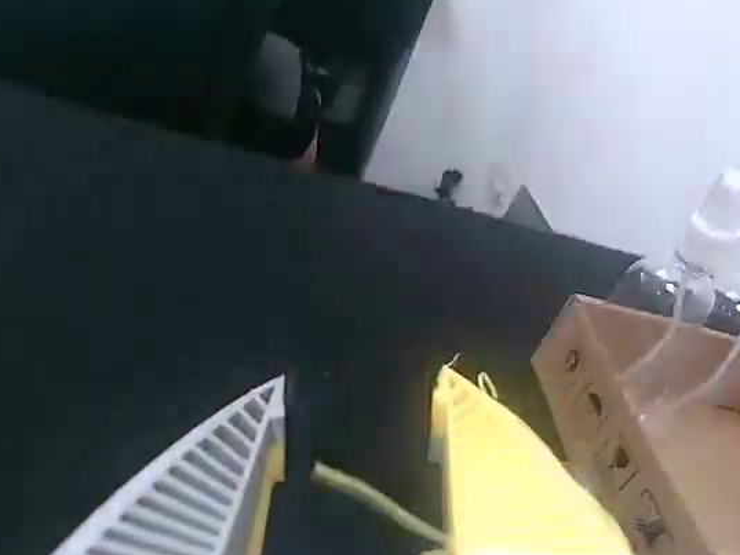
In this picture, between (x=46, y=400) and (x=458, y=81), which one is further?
(x=458, y=81)

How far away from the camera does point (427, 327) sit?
410mm

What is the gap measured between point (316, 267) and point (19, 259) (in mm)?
176

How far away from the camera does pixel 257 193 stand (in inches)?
18.73

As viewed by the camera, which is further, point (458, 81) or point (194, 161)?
point (458, 81)

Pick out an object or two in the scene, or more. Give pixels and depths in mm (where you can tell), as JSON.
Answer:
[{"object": "thin pale tube", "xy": [361, 499], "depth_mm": 286}, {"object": "box", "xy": [664, 448]}]

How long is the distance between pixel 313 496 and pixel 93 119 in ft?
1.163

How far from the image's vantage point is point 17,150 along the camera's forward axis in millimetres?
426

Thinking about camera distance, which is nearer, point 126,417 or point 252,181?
point 126,417

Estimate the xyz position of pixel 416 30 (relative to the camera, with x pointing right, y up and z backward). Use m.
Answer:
(0.122, 0.644, -1.656)

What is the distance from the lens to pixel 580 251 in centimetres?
57.0

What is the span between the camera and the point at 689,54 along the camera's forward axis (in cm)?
114.7

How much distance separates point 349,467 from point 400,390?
0.215 feet

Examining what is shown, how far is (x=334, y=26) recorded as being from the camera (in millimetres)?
1631

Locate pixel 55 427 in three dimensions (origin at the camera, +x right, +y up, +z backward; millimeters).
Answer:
(-138, -66, -273)

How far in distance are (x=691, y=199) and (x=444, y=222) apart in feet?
2.453

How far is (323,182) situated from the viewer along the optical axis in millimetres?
521

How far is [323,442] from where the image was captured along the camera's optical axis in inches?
12.06
